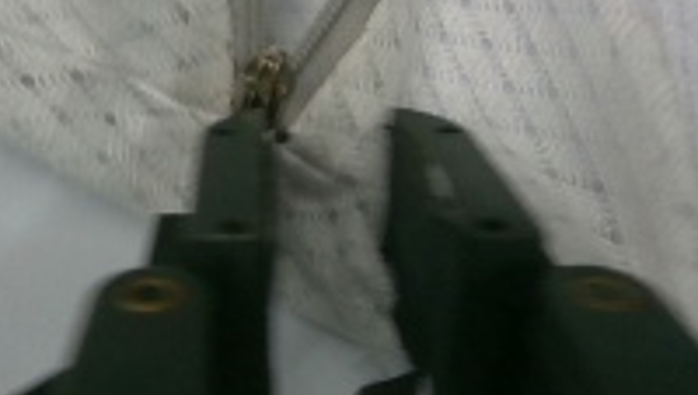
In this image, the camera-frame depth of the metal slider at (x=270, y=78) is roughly 0.134 m.
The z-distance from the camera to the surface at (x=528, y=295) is 0.080 m.
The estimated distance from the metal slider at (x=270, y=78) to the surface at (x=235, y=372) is 0.067 m.
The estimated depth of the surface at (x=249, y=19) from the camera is 0.139 m.
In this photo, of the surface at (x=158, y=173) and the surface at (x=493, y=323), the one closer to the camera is the surface at (x=493, y=323).
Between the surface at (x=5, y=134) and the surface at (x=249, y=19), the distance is 0.049 m.
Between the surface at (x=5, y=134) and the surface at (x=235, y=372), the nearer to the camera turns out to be the surface at (x=235, y=372).
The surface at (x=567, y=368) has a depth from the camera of 0.068 m.
